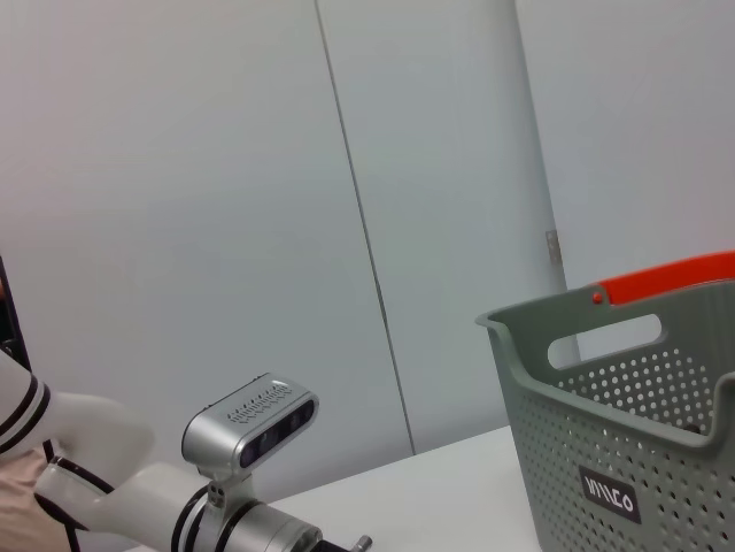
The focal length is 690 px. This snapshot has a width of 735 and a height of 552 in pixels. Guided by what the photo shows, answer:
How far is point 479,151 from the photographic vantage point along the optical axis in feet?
2.957

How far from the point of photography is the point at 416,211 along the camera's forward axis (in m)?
0.883

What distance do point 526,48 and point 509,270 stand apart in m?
0.283

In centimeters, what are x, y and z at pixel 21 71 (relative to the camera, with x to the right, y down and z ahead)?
(-37.7, -22.2, 74.9)

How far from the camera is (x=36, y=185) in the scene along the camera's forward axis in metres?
0.759

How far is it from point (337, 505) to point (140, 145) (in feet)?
1.490

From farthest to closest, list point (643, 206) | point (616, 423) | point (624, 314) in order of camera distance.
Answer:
point (643, 206)
point (624, 314)
point (616, 423)

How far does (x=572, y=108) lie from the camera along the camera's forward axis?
0.833 metres

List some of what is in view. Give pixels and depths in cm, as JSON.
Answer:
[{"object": "bin", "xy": [643, 460], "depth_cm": 36.5}]

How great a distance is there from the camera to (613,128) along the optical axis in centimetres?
77.8

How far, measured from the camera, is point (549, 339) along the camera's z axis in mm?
592

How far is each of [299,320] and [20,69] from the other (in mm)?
408

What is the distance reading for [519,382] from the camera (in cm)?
47.8

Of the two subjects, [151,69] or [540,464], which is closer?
[540,464]

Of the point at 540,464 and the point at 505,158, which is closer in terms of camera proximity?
the point at 540,464

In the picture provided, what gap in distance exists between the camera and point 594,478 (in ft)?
1.381

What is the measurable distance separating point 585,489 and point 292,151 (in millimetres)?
541

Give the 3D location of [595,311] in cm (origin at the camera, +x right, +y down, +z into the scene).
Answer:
(19.1, 2.7, 60.5)
